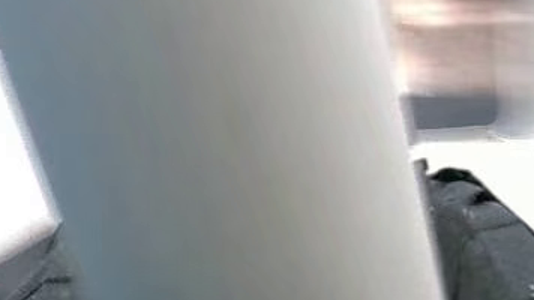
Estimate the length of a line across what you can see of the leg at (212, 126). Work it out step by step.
Physical size: about 3.5 cm
Opposite edges: (42, 163), (393, 88)
Size in the image = sqrt((393 - 42)^2 + (163 - 88)^2) = 359 px
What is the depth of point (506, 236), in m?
0.073
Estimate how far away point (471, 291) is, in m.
0.071
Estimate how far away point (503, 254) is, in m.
0.070
